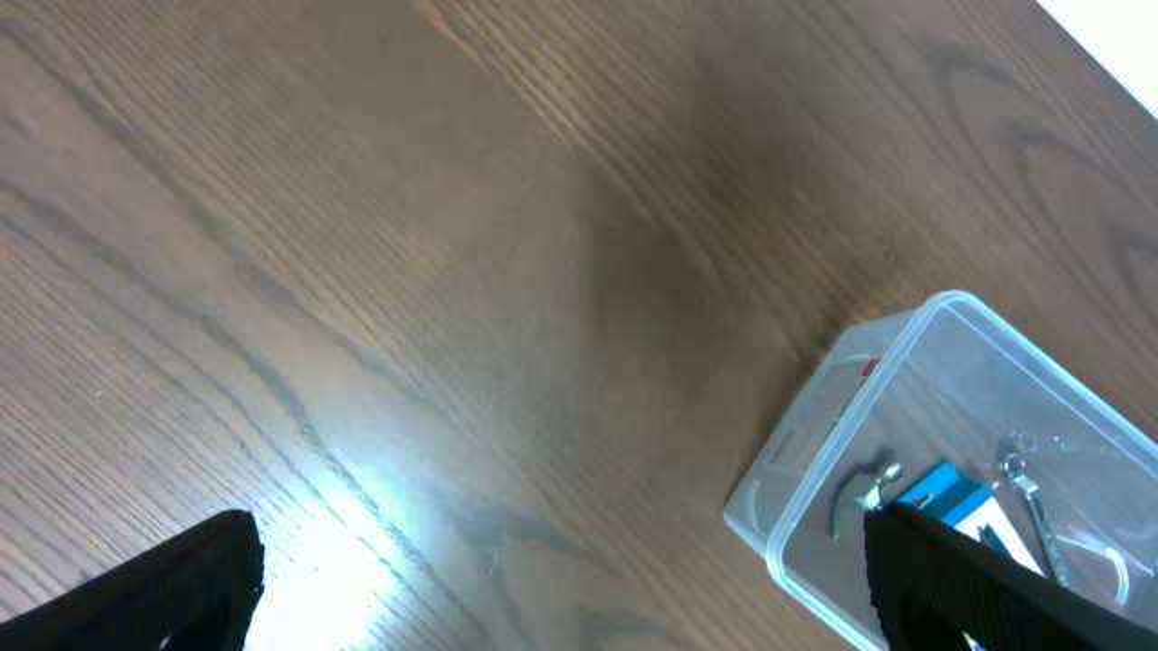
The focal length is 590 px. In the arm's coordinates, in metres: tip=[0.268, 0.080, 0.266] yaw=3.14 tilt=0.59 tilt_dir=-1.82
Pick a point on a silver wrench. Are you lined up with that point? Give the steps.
Silver wrench: at (1010, 462)
Spot straight below the gripper: (510, 428)
Offset right in the picture: about 0.352 m
Offset up in the picture: about -0.025 m
Picture right, in the arm's axes = (cos(yaw), sin(yaw)) = (cos(3.14), sin(3.14)) = (-1.000, 0.002)
Picture up, in the arm's axes = (-sin(yaw), cos(yaw)) = (-0.002, -1.000)
Move = offset right * picture right + offset up * picture up = 0.352 * (-1.000, 0.002) + (-0.025) * (-0.002, -1.000) = (-0.352, 0.026) m
Goal = tip + move = (0.268, 0.080) + (-0.352, 0.026) = (-0.084, 0.106) m
Distance to move = sqrt((-0.352)^2 + 0.026^2) = 0.353 m
Lined up (within 0.02 m)? 0.353 >= 0.02, so no
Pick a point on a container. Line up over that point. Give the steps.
Container: at (959, 396)
Spot straight below the gripper: (510, 428)
Offset right in the picture: about 0.313 m
Offset up in the picture: about 0.020 m
Picture right, in the arm's axes = (cos(yaw), sin(yaw)) = (cos(3.14), sin(3.14)) = (-1.000, 0.002)
Picture up, in the arm's axes = (-sin(yaw), cos(yaw)) = (-0.002, -1.000)
Move = offset right * picture right + offset up * picture up = 0.313 * (-1.000, 0.002) + 0.020 * (-0.002, -1.000) = (-0.313, -0.019) m
Goal = tip + move = (0.268, 0.080) + (-0.313, -0.019) = (-0.045, 0.061) m
Distance to move = sqrt((-0.313)^2 + (-0.019)^2) = 0.314 m
Lined up to begin with (within 0.02 m)? 0.314 >= 0.02, so no
